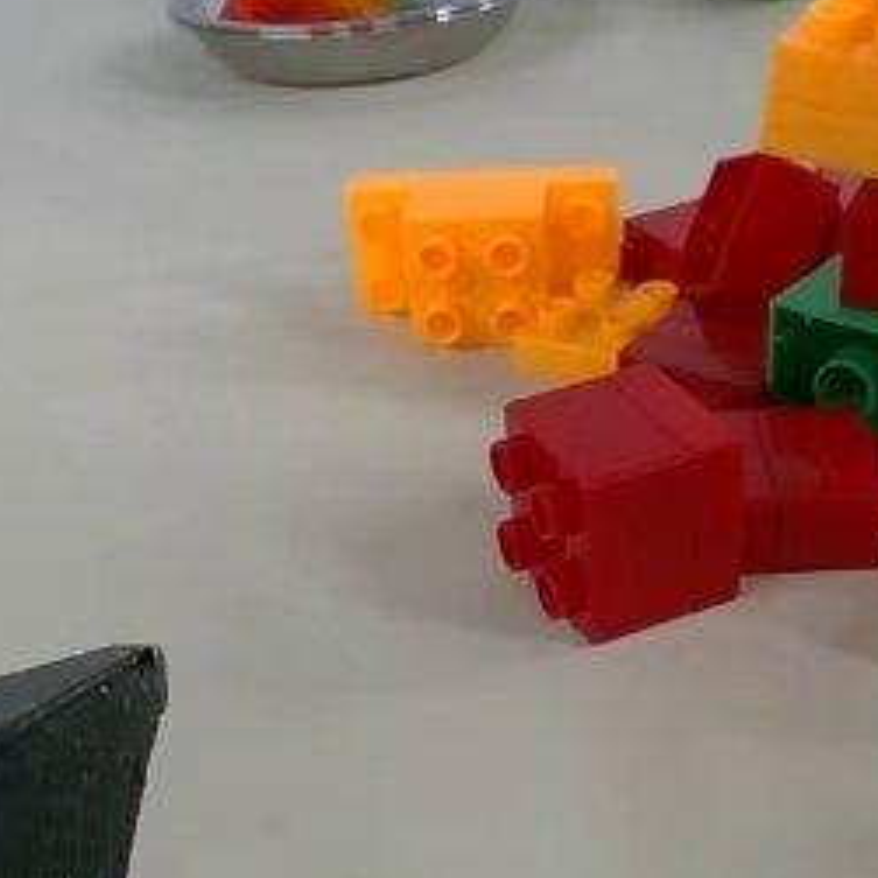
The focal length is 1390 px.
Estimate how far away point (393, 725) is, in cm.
21.0
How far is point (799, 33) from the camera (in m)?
0.236
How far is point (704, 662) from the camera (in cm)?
21.6
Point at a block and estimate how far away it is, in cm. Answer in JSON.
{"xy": [624, 477], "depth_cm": 21.3}
